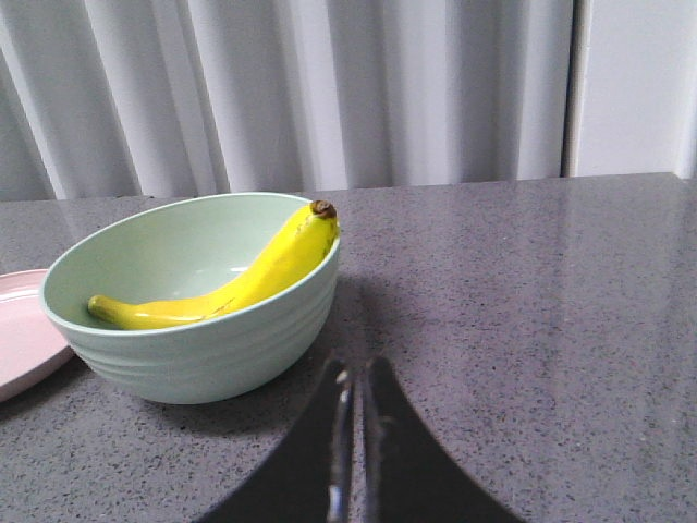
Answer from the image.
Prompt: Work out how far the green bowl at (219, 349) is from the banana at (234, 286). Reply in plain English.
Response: It comes to 0.105 meters.

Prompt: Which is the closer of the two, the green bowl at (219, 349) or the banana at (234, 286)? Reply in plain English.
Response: The green bowl is the nearer one.

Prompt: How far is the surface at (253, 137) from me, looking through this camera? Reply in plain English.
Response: Estimated at 0.708 meters.

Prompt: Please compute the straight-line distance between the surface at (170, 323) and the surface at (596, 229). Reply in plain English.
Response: Best guess: 0.406 meters.

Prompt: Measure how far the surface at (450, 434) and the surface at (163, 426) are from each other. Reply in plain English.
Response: I get 0.183 meters.

